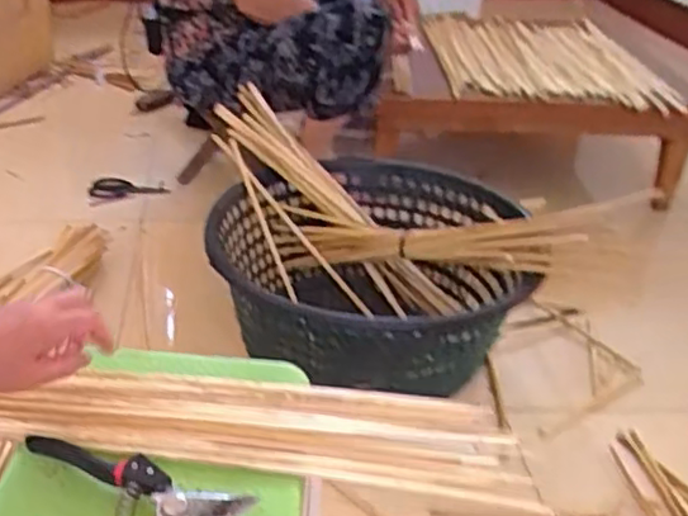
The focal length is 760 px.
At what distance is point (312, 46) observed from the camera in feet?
4.902

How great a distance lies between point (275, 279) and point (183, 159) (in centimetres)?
71.0

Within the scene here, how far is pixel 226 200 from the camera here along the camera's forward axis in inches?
50.38

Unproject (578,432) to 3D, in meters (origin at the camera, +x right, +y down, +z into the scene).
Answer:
(0.326, 0.253, 1.150)

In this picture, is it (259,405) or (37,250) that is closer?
(259,405)

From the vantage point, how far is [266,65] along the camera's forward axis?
1549 millimetres

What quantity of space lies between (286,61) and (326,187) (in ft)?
1.045

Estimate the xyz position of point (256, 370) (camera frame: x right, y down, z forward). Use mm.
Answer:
(-82, 104, 688)

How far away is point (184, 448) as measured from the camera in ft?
1.939

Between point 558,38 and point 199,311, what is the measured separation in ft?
3.640

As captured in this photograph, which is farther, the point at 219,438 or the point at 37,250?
the point at 37,250

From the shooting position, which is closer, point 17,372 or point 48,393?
point 17,372

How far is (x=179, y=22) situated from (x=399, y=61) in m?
0.483

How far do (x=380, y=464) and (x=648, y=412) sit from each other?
74.3 cm

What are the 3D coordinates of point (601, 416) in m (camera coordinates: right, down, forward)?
(0.368, 0.236, 1.191)

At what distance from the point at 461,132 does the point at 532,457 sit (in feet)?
2.867

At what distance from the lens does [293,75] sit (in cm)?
151.6

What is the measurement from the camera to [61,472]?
0.566 m

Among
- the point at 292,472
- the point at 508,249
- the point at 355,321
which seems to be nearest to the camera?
the point at 292,472

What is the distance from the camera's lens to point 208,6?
156.3 cm

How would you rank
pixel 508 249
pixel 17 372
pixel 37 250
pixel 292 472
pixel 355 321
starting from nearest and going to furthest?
pixel 17 372, pixel 292 472, pixel 355 321, pixel 508 249, pixel 37 250

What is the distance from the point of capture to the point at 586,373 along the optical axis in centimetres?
130.4

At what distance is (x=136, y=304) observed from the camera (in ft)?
5.477
